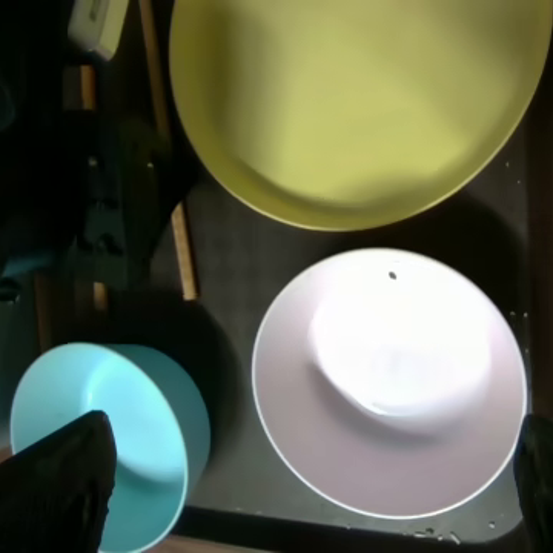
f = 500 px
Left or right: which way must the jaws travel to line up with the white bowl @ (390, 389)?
Right
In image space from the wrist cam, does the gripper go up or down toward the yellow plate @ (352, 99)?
Up
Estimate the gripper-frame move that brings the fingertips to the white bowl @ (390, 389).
Right: 4.2 cm / down: 9.1 cm / forward: 14.0 cm
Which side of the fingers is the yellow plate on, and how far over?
Right: 2.1 cm
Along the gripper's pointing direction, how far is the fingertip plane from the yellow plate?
Roughly 19.6 cm
